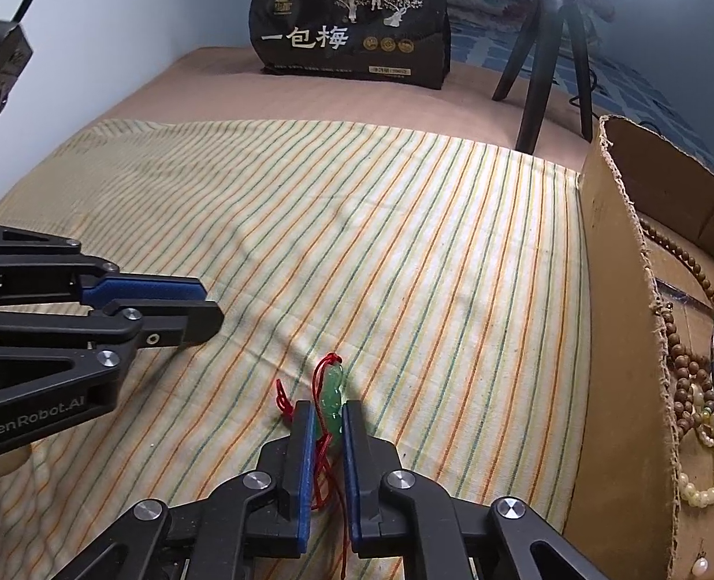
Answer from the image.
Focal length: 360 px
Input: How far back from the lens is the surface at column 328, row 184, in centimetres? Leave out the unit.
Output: 21.4
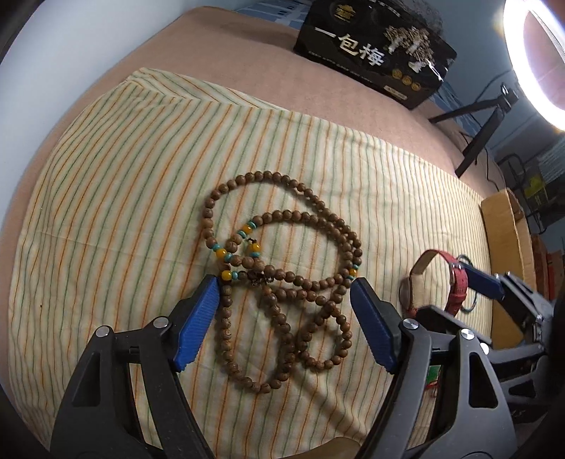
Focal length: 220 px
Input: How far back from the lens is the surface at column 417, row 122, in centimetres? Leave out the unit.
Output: 28.6
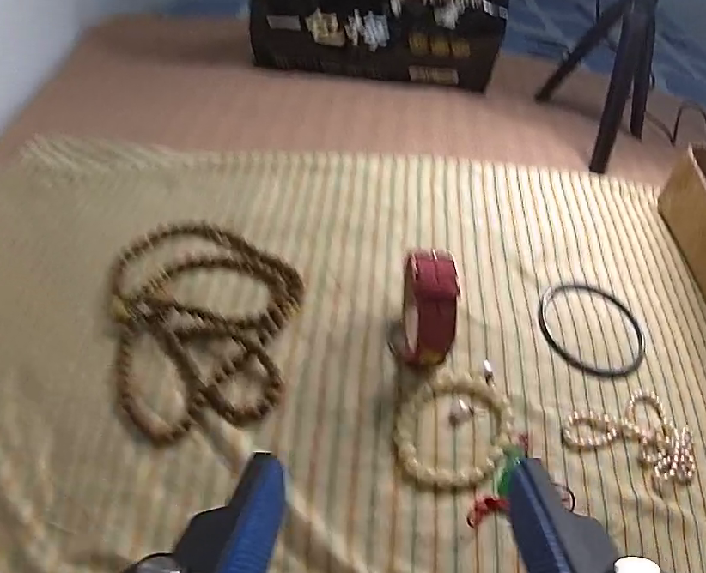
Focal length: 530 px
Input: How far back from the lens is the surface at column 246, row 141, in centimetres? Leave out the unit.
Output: 39.0
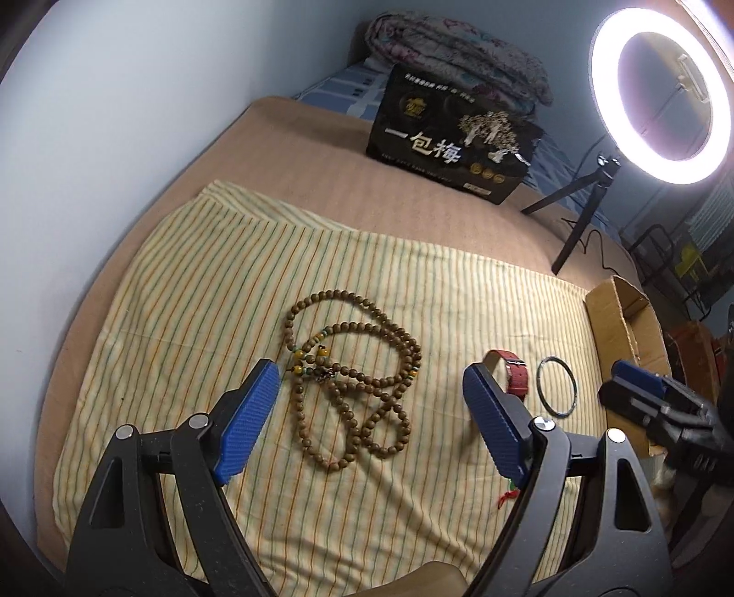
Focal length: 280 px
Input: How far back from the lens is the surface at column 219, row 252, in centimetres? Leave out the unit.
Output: 22.4
